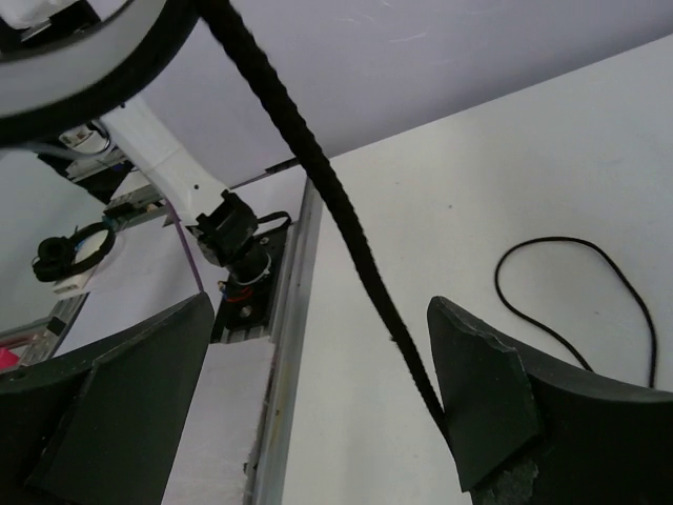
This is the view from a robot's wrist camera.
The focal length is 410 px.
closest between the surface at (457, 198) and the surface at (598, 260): The surface at (598, 260).
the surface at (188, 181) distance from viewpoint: 0.516 meters.
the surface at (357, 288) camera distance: 0.541 meters.
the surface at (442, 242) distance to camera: 0.531 meters.
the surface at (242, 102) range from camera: 0.778 meters.
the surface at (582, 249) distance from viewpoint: 0.435 meters.
